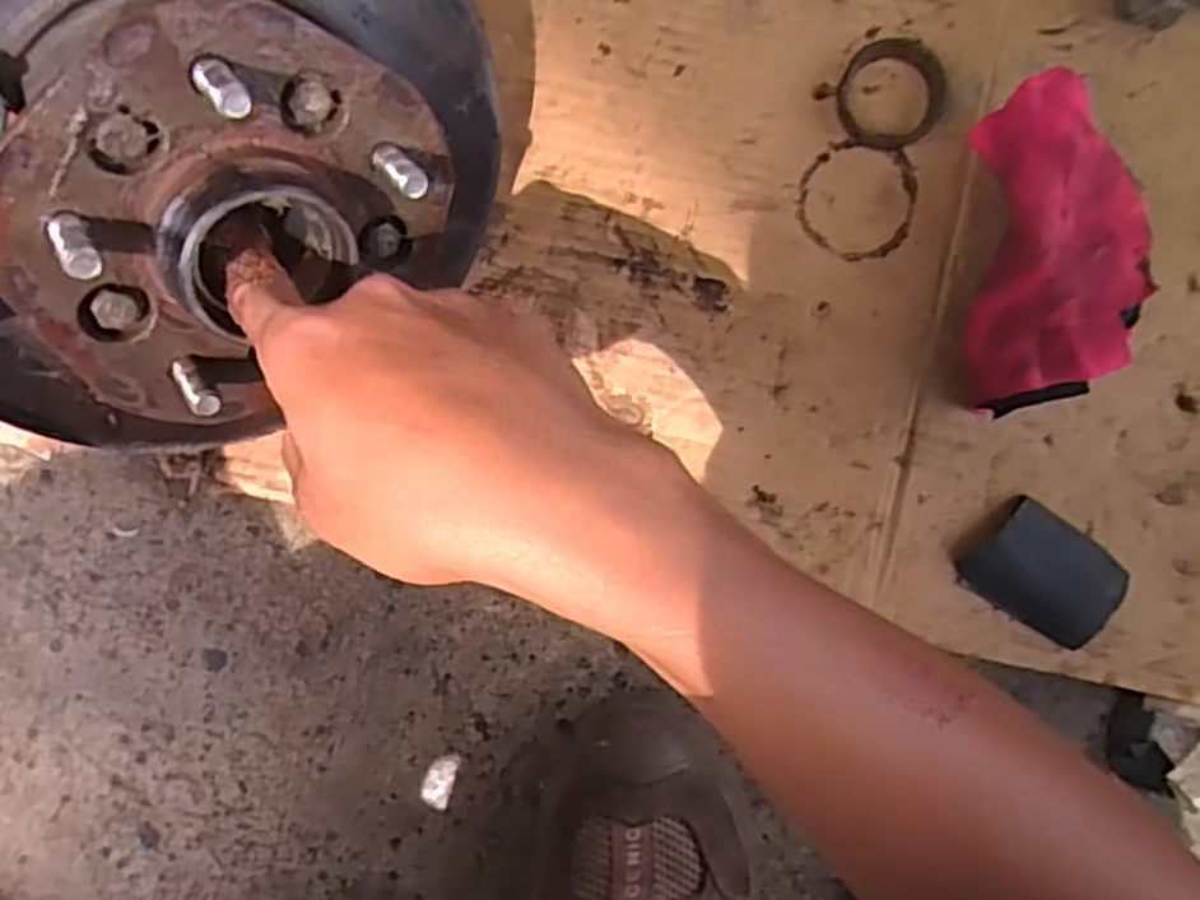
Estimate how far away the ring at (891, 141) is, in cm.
43.9
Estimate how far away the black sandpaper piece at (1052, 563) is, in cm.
44.8
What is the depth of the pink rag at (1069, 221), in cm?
42.1
